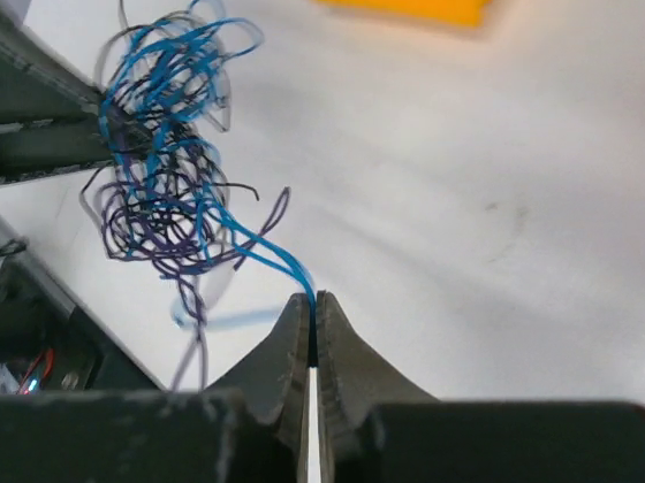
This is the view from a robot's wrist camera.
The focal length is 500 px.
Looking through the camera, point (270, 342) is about 10.3 cm away.
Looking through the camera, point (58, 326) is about 47.3 cm away.
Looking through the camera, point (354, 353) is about 9.5 cm away.
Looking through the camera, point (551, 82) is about 26.9 cm away.
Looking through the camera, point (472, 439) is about 3.1 cm away.
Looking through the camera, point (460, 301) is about 28.1 cm away.
